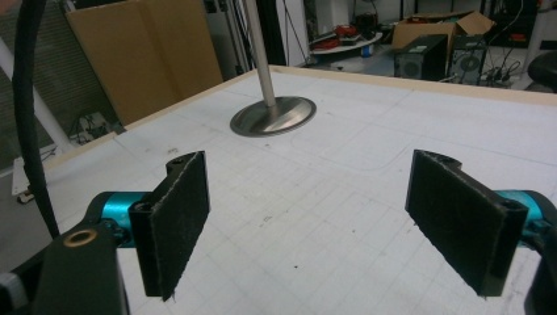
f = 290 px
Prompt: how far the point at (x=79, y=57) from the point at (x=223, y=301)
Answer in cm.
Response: approx. 267.9 cm

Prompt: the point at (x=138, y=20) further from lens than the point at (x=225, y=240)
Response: yes

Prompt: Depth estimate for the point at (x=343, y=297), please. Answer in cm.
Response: approx. 19.9 cm

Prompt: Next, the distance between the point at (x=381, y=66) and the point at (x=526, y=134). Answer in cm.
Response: approx. 254.3 cm

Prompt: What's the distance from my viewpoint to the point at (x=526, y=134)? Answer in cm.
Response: approx. 31.2 cm

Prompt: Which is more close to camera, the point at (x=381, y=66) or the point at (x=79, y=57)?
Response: the point at (x=79, y=57)

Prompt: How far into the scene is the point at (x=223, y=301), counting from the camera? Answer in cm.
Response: approx. 21.4 cm

